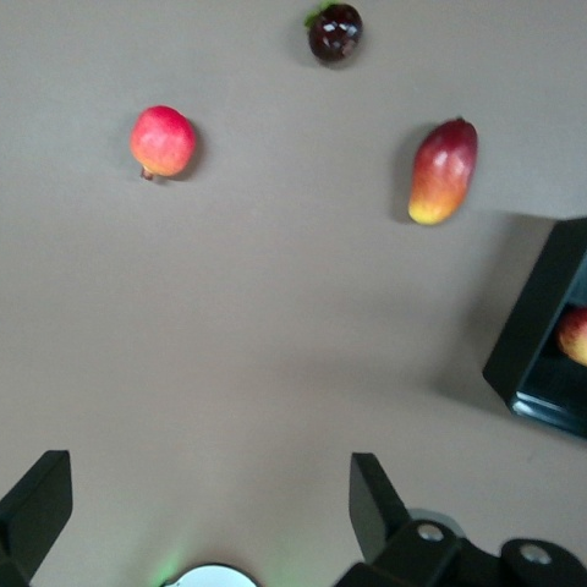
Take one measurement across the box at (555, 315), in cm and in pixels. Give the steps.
Physical size ≈ 26.0 cm
Edge pixels: (555, 225), (555, 426)
Size in pixels = 426 − 225 = 201 px
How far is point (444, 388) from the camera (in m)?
0.633
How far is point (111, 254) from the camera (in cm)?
64.2
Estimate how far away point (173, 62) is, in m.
0.589
